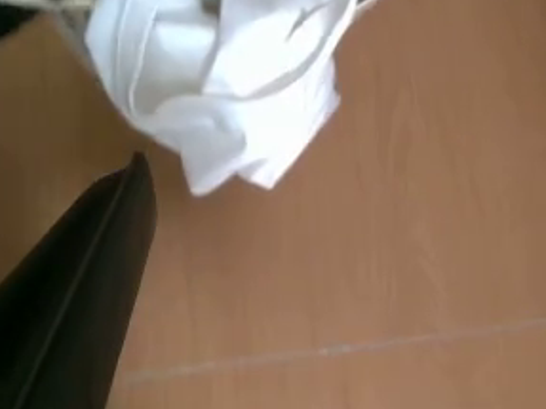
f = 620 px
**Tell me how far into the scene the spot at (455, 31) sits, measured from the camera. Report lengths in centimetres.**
That's 81.7 cm.

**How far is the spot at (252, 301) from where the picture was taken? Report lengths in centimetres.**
It's roughly 73.2 cm from the lens.

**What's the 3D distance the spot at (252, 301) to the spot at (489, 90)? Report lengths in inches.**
It comes to 16.5 in.

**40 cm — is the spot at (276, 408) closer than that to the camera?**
Nope

